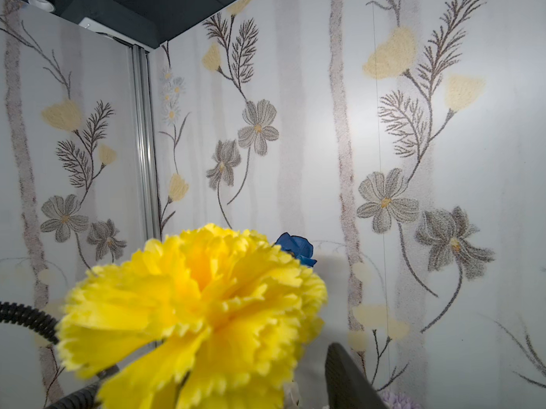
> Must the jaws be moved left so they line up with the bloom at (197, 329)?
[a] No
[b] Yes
b
